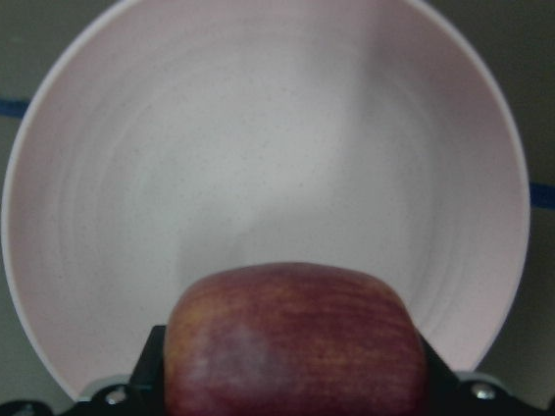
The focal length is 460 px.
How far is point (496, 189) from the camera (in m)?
0.179
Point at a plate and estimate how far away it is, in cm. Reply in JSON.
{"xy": [203, 137], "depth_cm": 18.4}
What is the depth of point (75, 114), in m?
0.168
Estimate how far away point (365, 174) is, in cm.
19.2
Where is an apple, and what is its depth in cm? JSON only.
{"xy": [294, 363], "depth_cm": 11.4}
